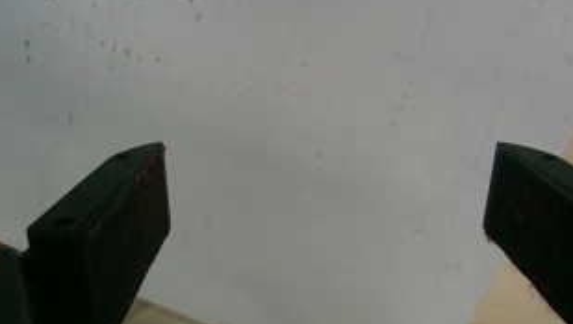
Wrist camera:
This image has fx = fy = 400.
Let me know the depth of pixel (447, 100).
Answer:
approximately 268 millimeters
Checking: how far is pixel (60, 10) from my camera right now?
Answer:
approximately 276 millimeters
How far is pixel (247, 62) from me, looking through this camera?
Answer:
approximately 274 millimeters
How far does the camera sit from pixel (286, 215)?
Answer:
approximately 297 millimeters
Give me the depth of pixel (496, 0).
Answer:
approximately 251 millimeters
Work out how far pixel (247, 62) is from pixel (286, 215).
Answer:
approximately 113 millimeters
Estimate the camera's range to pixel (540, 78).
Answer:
approximately 260 millimeters
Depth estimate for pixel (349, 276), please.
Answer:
approximately 304 millimeters
